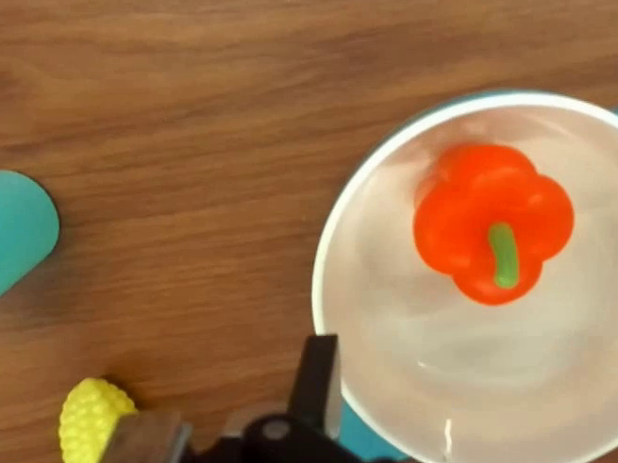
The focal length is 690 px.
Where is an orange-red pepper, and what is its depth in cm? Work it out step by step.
Location: (492, 210)
Opposite edges: (431, 174), (543, 262)
Span in the image = √((543 − 431)² + (262 − 174)²) = 142 px
Actual span ≈ 5.0 cm
Distance from the camera = focal length × actual span ÷ span in the image = 690 × 5.0 ÷ 142 = 24.3 cm
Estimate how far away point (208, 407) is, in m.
0.310
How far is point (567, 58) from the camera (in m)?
0.263
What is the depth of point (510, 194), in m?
0.225
